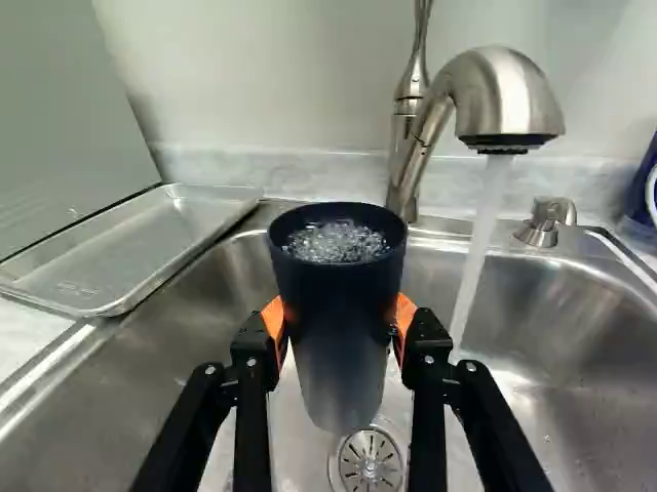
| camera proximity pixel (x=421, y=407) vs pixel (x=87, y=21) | pixel (x=421, y=407) |
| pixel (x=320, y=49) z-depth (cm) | 37.5 |
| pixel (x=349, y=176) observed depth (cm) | 45.0 |
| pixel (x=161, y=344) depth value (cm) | 29.8 |
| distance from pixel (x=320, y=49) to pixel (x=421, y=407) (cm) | 47.3 |
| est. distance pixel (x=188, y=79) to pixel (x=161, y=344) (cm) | 45.9 |
